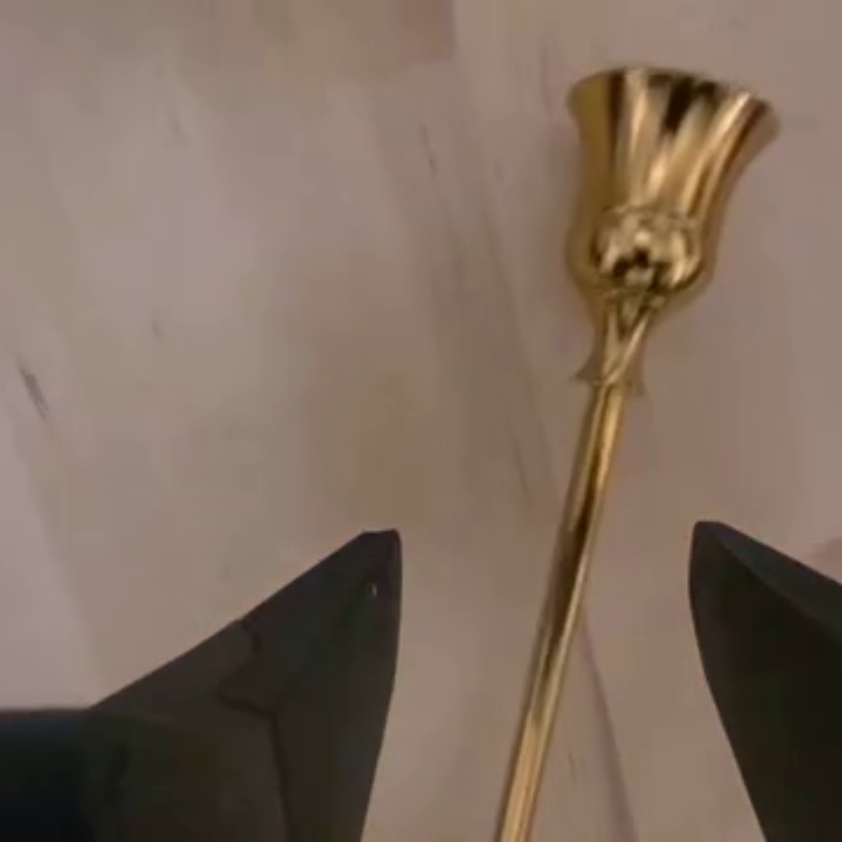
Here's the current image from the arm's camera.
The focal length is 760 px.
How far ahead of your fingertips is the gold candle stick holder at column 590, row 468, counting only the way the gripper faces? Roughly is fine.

3 centimeters

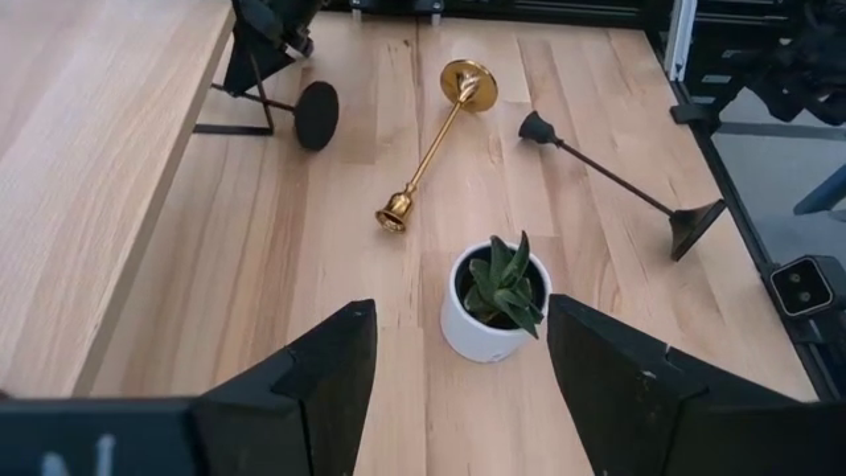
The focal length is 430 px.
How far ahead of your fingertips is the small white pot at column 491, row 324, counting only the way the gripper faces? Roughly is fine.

17 centimeters

